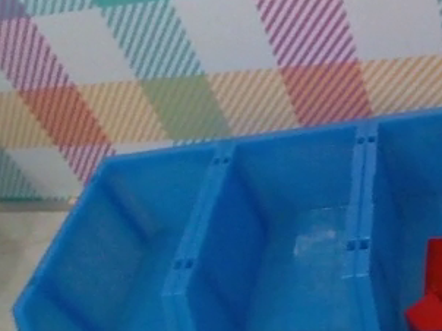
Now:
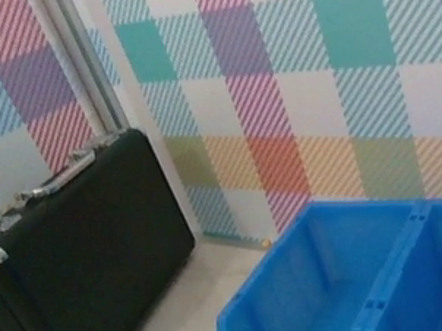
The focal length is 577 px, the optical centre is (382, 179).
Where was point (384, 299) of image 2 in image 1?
[192, 257]
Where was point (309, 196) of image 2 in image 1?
[109, 147]
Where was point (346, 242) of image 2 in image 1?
[154, 193]
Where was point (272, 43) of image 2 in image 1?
out of view
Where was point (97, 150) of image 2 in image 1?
out of view
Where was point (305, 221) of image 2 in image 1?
[102, 181]
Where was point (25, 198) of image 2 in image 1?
out of view
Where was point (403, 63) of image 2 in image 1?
out of view
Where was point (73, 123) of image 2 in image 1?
out of view
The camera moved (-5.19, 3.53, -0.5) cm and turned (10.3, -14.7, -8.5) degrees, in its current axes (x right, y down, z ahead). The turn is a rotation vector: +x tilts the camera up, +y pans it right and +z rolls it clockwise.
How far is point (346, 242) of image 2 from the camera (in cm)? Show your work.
Match in image 1: (154, 193)
Lens distortion: small
Without the rotation = (154, 193) rotated by (-10.3, 14.7, 8.5) degrees = (303, 272)
Shift in x = 303 - 346 = -43 px
Pixels from centre = 303 - 382 = -79 px
Depth = (focal length · move right - pixels from centre · move ahead) / shift = (577 · (-5.19) - (-79) · (-0.5)) / (-43) = (-2994.63 - 39.5) / (-43) = -3034.13 / (-43) = 70.6 cm
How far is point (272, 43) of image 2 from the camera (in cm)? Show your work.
Match in image 1: out of view, so can't triangulate
Depth ≈ 69.2 cm
